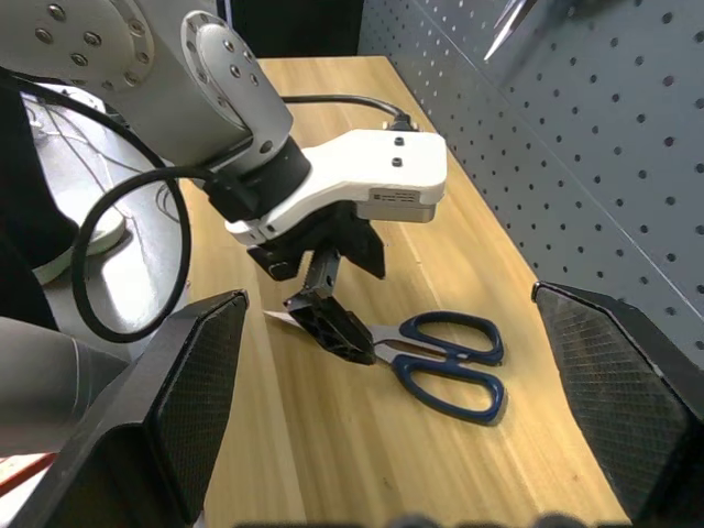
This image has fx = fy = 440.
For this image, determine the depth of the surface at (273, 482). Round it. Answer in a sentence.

The camera is separated from the surface at (273, 482) by 25 centimetres.

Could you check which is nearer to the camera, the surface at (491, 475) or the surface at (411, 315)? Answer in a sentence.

Measured from the camera, the closer of the surface at (491, 475) and the surface at (411, 315) is the surface at (491, 475).

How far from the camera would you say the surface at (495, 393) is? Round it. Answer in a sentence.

The surface at (495, 393) lies at roughly 29 centimetres from the camera.

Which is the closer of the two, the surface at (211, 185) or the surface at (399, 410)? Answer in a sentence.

Looking at the surface at (211, 185) and the surface at (399, 410), the camera sits closer to the surface at (211, 185).

